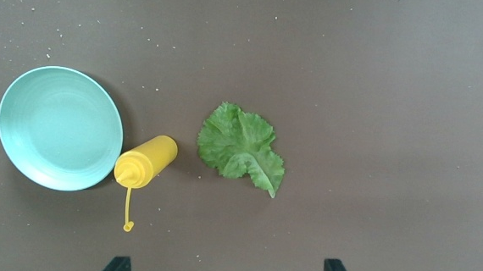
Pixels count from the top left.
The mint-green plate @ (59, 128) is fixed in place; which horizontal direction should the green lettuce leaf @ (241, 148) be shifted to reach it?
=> Left.
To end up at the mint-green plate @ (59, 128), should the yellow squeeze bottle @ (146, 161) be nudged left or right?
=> Left.
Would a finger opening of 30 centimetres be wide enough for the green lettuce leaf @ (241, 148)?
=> Yes.
